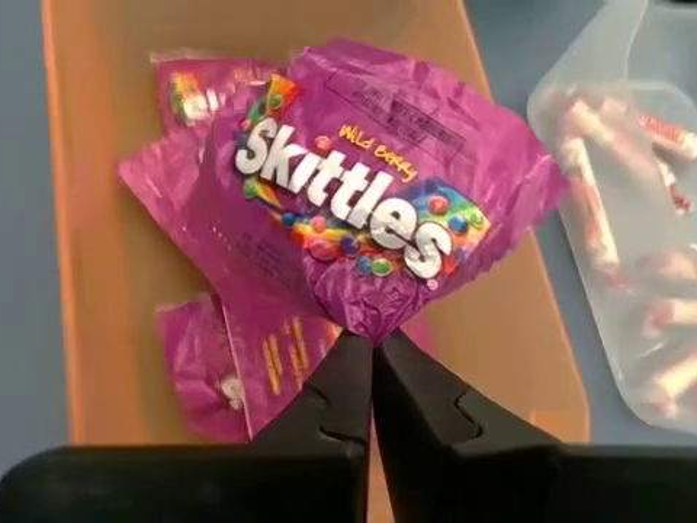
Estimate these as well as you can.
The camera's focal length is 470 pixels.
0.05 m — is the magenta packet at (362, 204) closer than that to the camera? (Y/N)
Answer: N
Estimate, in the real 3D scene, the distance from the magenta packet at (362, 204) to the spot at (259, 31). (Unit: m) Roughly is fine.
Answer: 0.12 m
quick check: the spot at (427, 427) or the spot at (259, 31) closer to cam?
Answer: The spot at (427, 427)
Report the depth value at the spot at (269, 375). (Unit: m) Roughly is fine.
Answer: 0.16 m
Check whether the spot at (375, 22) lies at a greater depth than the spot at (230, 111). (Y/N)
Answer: Y
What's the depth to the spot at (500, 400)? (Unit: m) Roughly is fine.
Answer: 0.16 m
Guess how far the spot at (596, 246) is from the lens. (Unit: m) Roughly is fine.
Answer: 0.22 m
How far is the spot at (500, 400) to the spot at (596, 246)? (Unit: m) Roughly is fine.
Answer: 0.11 m
